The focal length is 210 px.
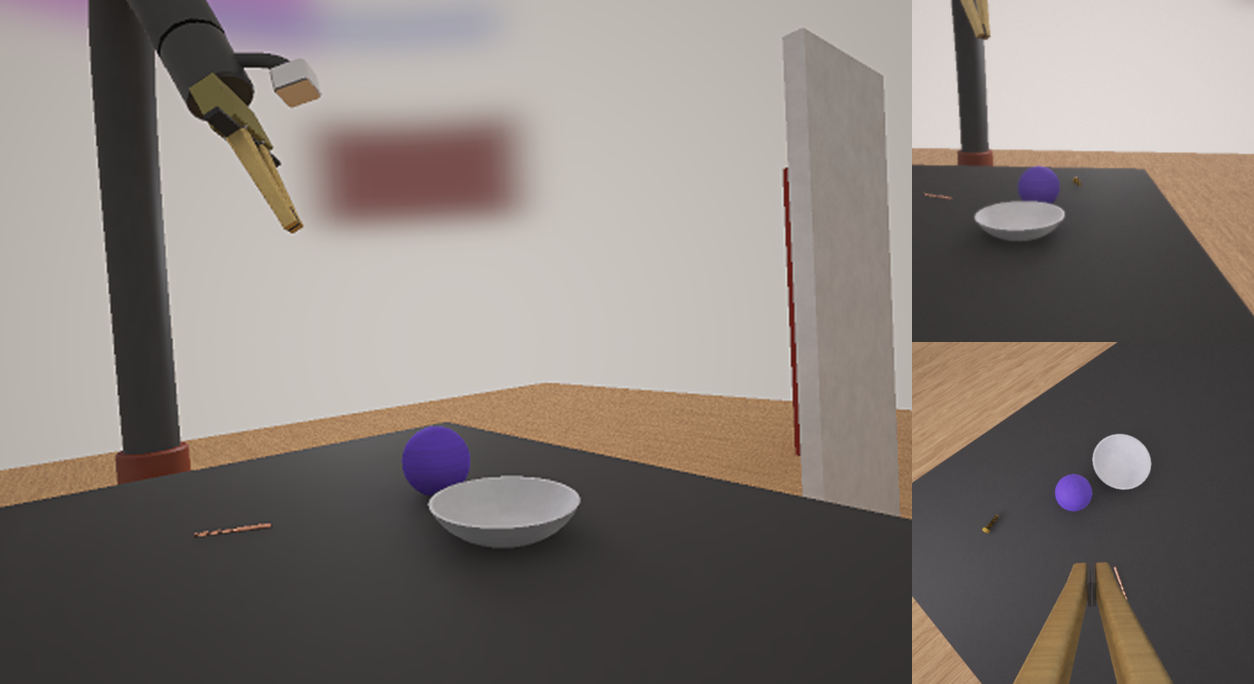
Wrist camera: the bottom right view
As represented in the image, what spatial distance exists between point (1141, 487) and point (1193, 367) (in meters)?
0.34

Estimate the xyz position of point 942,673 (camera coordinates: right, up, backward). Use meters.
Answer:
(-0.592, -0.678, -0.915)

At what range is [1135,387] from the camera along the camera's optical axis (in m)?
0.47

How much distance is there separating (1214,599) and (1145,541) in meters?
0.17

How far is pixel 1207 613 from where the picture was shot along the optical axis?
0.38 m

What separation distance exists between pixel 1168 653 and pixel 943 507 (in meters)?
0.48

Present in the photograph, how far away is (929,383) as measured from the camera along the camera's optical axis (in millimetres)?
1190

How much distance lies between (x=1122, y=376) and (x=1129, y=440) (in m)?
0.18

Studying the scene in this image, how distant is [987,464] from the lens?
41.8 cm

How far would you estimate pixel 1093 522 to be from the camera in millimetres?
403

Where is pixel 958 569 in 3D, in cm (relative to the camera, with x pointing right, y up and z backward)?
(-21.6, -9.9, -37.6)

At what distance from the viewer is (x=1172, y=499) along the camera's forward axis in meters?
0.42

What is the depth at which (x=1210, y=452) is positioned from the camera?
1.467 feet

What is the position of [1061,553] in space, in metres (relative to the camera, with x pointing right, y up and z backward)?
(-0.039, -0.075, -0.389)

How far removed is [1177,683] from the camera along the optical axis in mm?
353

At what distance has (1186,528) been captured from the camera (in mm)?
409
